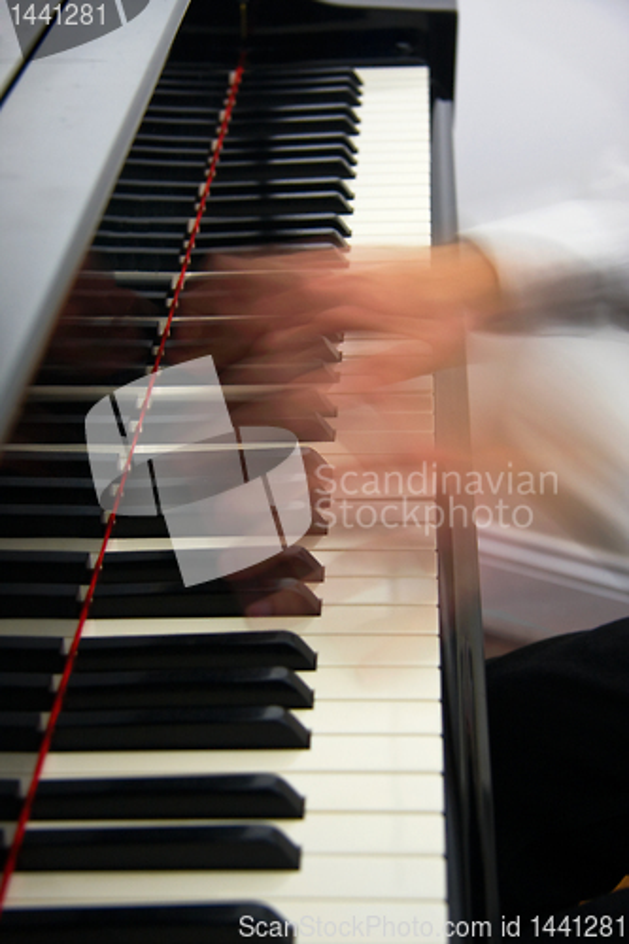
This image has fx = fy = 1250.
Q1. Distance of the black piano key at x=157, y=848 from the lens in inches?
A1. 17.0in.

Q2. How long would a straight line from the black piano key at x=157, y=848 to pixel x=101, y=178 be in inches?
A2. 9.7in.

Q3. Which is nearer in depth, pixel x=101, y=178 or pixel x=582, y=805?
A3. Pixel x=101, y=178.

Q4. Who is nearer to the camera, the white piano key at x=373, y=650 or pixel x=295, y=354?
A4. The white piano key at x=373, y=650.

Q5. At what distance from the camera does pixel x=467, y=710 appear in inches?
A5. 18.4in.

